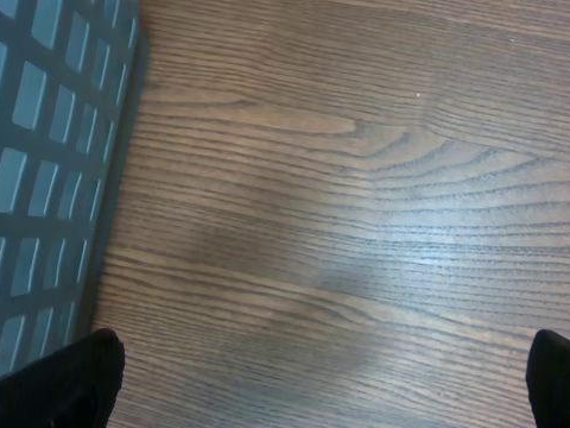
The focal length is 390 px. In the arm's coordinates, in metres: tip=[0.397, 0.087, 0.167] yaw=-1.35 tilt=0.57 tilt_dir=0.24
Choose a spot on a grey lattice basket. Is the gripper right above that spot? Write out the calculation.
Grey lattice basket: pixel (42, 60)
Going straight down, the gripper lands at: (322, 293)
Offset right in the picture ≈ -0.120 m
Offset up in the picture ≈ 0.106 m
Picture right, in the arm's axes = (cos(yaw), sin(yaw)) = (cos(-1.35), sin(-1.35)) = (0.219, -0.976)
Picture up, in the arm's axes = (-sin(yaw), cos(yaw)) = (0.976, 0.219)
Move = offset right × picture right + offset up × picture up = -0.120 × (0.219, -0.976) + 0.106 × (0.976, 0.219) = (0.077, 0.140) m
New position = tip + move = (0.397, 0.087) + (0.077, 0.140) = (0.474, 0.227) m
Length of the move = √(0.077² + 0.140²) = 0.160 m
Lined up (within 0.02 m)? 0.160 ≥ 0.02, so no
